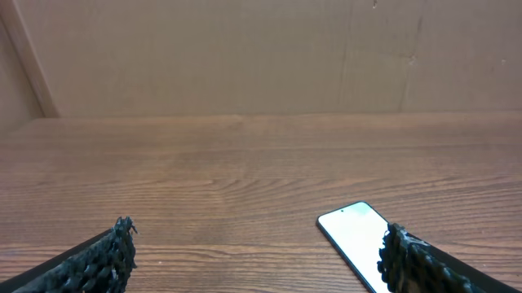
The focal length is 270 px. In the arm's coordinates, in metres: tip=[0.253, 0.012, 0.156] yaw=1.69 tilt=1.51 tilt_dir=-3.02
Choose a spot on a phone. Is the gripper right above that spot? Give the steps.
Phone: pixel (354, 238)
Spot straight below the gripper: below the picture
Gap right in the picture ~ 0.103 m
Gap up in the picture ~ 0.140 m
Picture right, in the arm's axes = (cos(yaw), sin(yaw)) = (cos(1.69), sin(1.69)) = (-0.119, 0.993)
Picture up, in the arm's axes = (-sin(yaw), cos(yaw)) = (-0.993, -0.119)
Move = gap right * picture right + gap up * picture up = 0.103 * (-0.119, 0.993) + 0.140 * (-0.993, -0.119) = (-0.151, 0.086) m
Goal = tip + move = (0.253, 0.012) + (-0.151, 0.086) = (0.102, 0.098) m
Distance to move = sqrt((-0.151)**2 + 0.086**2) = 0.174 m
Lined up (within 0.02 m)? 0.174 >= 0.02, so no
